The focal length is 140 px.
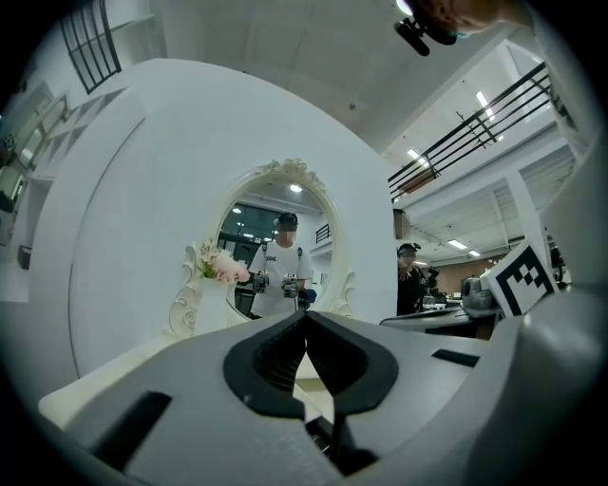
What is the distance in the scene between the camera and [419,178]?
8.364ft

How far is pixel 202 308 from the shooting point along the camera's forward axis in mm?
306

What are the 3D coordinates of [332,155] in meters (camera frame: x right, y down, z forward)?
(0.147, -0.456, 0.686)

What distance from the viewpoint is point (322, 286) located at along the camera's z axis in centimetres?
53.2

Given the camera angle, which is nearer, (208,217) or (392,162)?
(208,217)

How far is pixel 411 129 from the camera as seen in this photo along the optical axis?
10.089 ft

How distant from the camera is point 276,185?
1.835 feet

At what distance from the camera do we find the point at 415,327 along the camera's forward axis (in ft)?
0.365

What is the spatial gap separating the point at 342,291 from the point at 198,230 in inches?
21.80

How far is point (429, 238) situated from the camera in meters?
3.524

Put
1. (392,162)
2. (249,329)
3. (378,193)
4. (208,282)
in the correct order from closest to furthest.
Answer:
(249,329), (208,282), (378,193), (392,162)

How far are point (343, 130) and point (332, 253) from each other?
2.865 feet

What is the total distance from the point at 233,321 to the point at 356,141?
3.926ft

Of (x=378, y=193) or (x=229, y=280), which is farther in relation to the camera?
(x=378, y=193)

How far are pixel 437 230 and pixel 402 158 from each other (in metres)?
2.753

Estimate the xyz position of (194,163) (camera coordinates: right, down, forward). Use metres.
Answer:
(-0.432, -0.305, 0.442)

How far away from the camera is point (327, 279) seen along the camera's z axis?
541 mm

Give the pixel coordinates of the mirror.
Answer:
(276,246)
